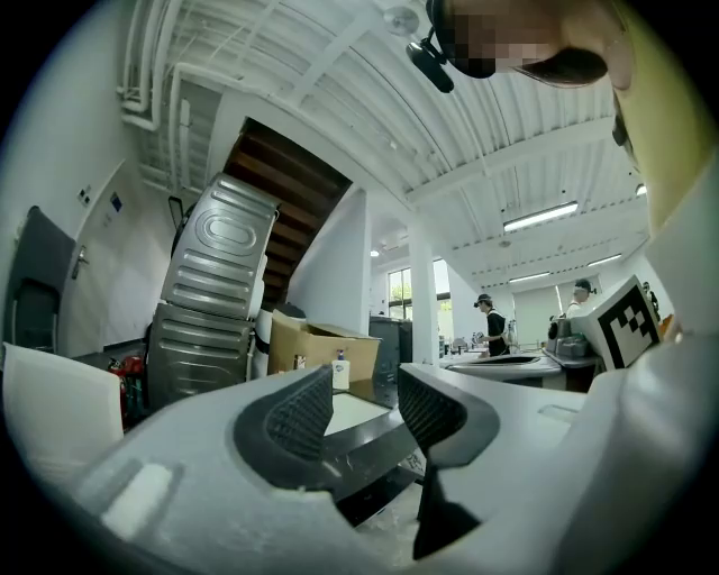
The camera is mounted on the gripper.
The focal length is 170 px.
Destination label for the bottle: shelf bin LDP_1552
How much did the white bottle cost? I can't tell its price from the photo.
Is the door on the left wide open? No, the door on the left looks closed.
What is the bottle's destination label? The bottle's destination label is LDP_1552.
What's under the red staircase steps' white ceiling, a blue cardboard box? No, the cardboard box is brown.
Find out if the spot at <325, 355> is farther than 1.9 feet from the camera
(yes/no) Yes.
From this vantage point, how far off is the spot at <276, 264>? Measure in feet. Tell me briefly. The depth is 7.2 feet.
